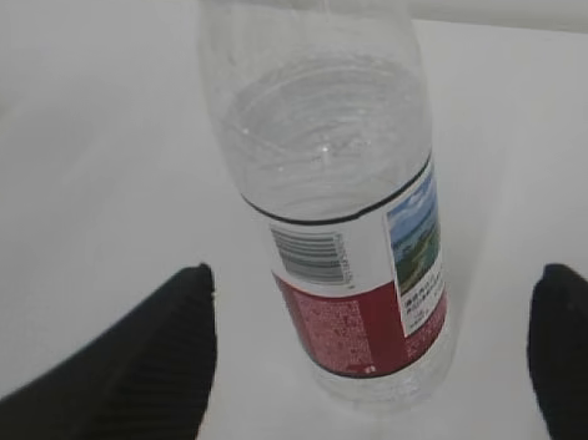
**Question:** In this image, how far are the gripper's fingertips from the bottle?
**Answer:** 6.1cm

